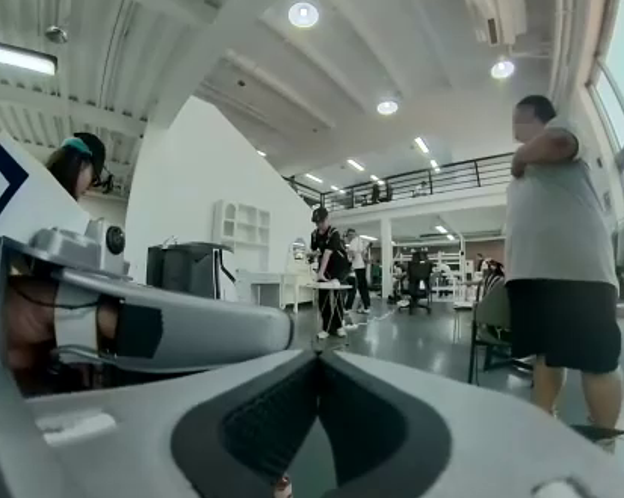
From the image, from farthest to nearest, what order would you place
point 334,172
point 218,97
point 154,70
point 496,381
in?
point 334,172, point 218,97, point 154,70, point 496,381

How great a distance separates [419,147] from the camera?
7123 mm

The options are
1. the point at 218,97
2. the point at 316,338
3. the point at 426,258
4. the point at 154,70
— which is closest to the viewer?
the point at 154,70

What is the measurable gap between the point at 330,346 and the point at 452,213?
5439 mm

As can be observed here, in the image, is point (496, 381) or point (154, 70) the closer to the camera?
point (496, 381)

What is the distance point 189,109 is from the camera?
3012 millimetres

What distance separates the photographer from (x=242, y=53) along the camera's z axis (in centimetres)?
442.7

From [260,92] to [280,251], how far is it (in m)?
4.861

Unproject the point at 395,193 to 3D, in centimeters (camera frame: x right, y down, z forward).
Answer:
(254.0, -168.0, 657.6)

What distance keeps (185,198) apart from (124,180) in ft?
6.536

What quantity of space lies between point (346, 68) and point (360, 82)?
0.633 m

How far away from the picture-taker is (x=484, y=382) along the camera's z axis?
4.181 ft

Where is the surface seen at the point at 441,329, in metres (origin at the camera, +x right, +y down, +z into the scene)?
(1.789, 1.141, 2.814)

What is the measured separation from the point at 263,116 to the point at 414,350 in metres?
7.770

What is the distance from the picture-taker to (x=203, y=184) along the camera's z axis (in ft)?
10.718

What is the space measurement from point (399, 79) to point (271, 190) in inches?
187.86

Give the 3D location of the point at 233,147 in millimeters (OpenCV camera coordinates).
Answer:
(-1414, -1805, 3734)

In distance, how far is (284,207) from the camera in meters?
4.686

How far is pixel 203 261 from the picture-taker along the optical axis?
208.2 cm

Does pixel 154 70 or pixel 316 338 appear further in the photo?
pixel 316 338

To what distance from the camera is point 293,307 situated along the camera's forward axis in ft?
14.580

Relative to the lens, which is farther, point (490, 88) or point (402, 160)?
point (402, 160)

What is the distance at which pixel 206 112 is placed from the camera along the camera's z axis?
10.763 ft
